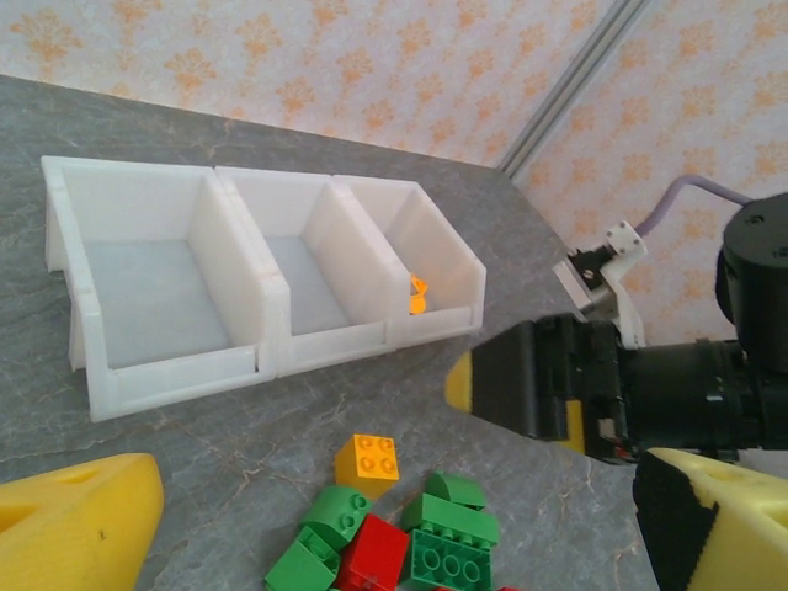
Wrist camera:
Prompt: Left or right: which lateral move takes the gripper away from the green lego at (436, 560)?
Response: left

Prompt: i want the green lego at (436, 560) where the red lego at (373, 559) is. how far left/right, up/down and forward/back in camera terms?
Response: left by 4.2 centimetres; up by 1.7 centimetres; back by 3.0 centimetres

